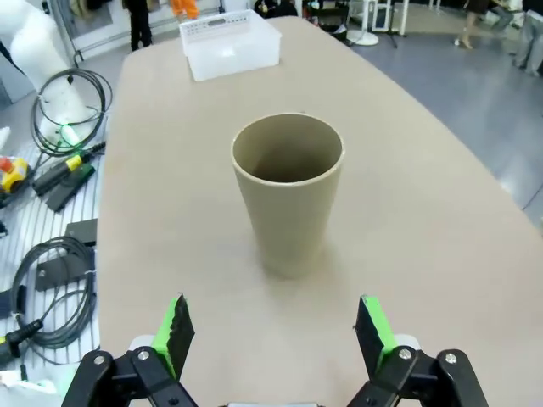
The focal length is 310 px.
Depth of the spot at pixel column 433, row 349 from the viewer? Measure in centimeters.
26.3 centimeters
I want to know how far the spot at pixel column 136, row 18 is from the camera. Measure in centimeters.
263.0 centimeters
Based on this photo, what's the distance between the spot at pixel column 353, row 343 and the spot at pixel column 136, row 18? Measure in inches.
142.3 inches
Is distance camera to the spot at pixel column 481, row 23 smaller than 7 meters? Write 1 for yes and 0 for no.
1
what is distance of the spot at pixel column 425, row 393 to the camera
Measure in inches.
3.3 inches
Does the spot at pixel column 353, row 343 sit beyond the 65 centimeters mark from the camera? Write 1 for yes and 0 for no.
0
